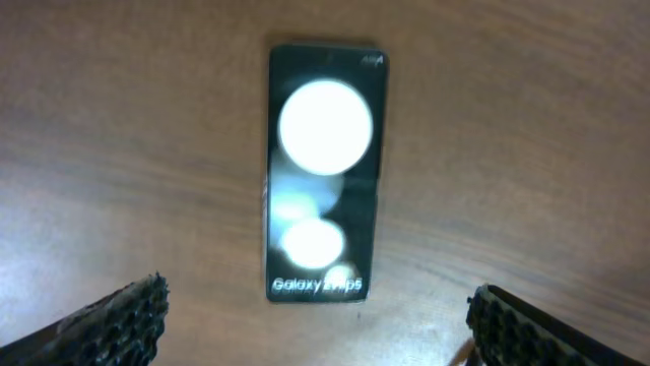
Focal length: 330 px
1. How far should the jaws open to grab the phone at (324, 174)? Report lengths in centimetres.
7.3
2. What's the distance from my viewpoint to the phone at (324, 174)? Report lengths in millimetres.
212
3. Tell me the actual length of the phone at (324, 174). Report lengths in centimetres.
16.8
